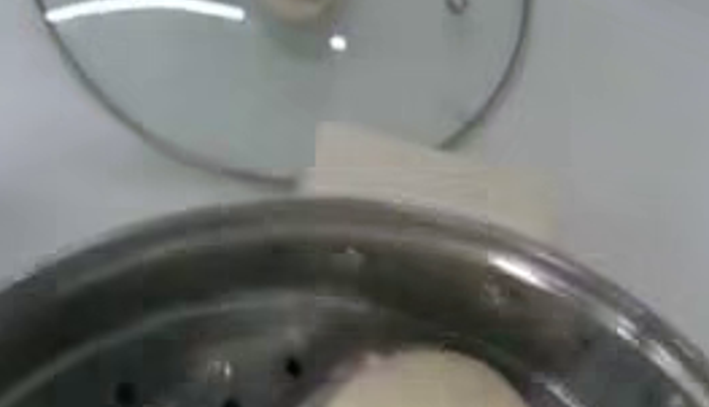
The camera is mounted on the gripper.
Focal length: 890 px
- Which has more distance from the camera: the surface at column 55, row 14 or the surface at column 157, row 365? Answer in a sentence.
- Of the surface at column 157, row 365 and the surface at column 55, row 14, the more remote from the camera is the surface at column 55, row 14.
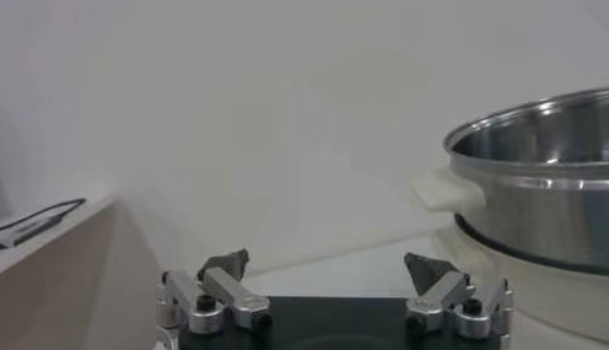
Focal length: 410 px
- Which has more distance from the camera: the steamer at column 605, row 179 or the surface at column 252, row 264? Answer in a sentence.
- Of the surface at column 252, row 264 and the steamer at column 605, row 179, the more remote from the camera is the surface at column 252, row 264.
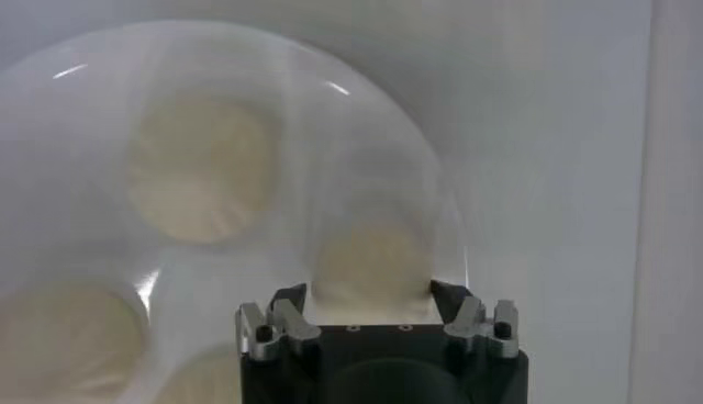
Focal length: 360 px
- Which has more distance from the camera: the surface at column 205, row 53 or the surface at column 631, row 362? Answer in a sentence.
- Of the surface at column 631, row 362 and the surface at column 205, row 53, the more remote from the camera is the surface at column 631, row 362.
